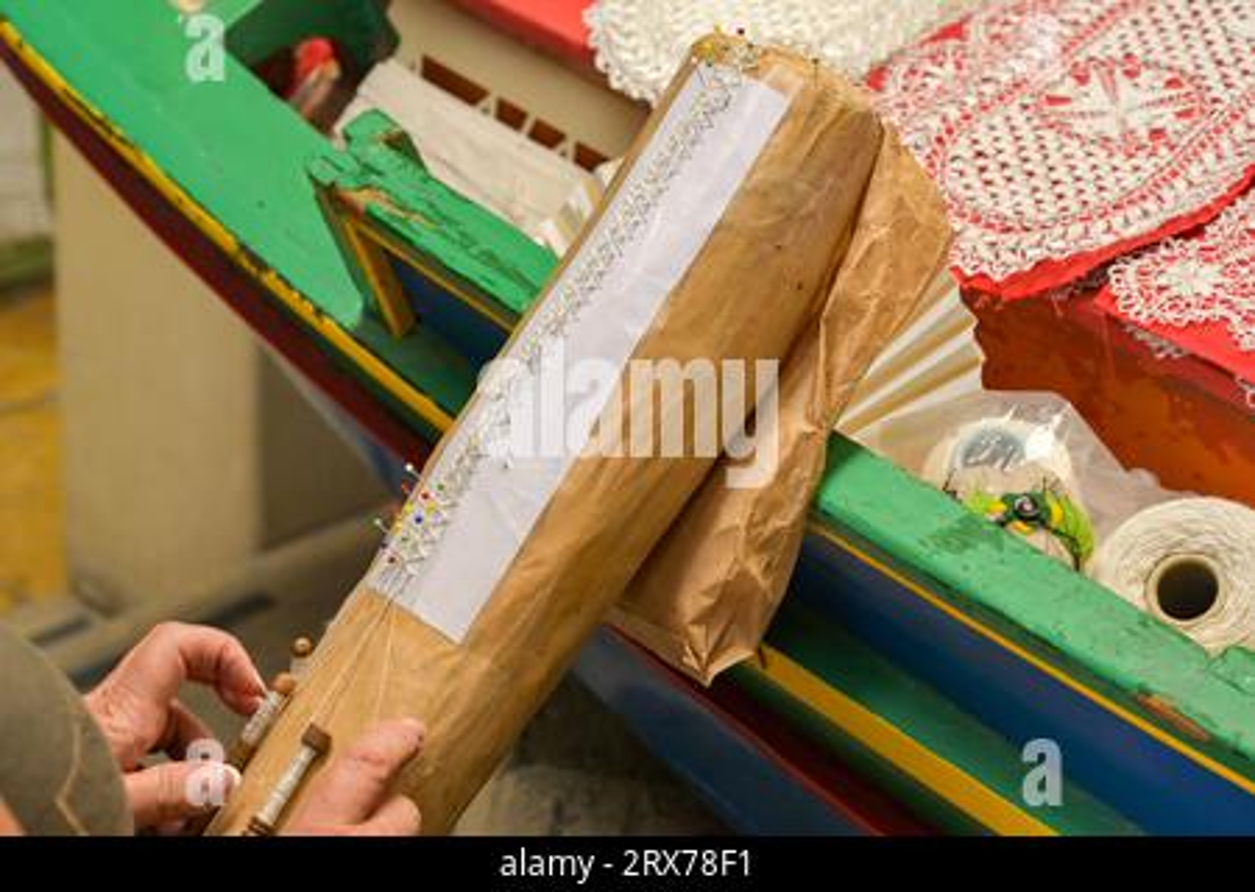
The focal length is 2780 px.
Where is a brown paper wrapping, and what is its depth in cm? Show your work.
Position in the image: (598, 491)
Opposite edges: (235, 832), (871, 112)
Size in pixels = sqrt((871 - 235)**2 + (832 - 112)**2) = 961 px
Actual size ~ 54.2 cm
Distance = focal length * actual size / size in pixels = 2780 * 54.2 / 961 = 156.8 cm
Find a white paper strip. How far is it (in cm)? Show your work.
Position in the image: (587, 341)
Opposite edges: (419, 614), (748, 79)
Size in pixels = sqrt((748 - 419)**2 + (614 - 79)**2) = 628 px
Actual size ~ 35.5 cm
Distance = focal length * actual size / size in pixels = 2780 * 35.5 / 628 = 157.1 cm
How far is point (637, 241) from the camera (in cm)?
158.2
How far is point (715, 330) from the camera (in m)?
1.574
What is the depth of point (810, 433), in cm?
159.8
